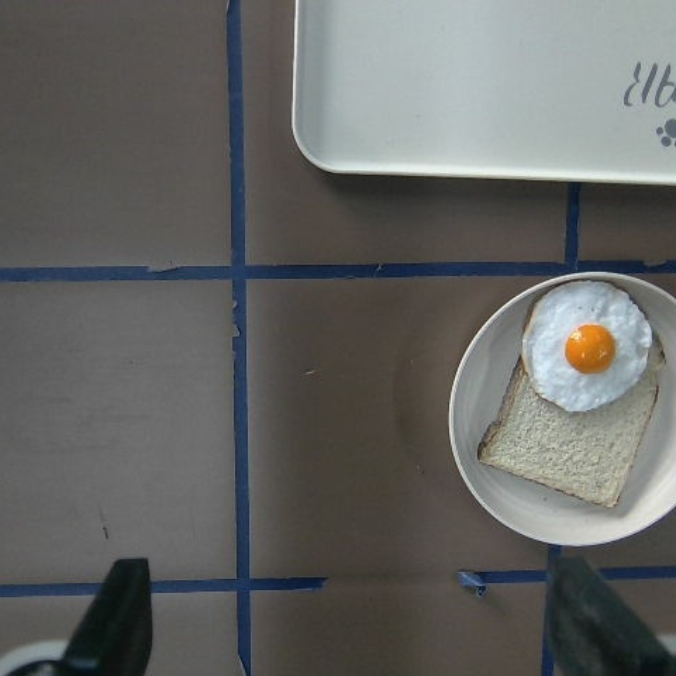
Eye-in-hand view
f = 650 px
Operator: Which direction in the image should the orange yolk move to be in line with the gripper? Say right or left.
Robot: left
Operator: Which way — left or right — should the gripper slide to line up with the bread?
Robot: right
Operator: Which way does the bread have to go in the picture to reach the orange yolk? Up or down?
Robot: up
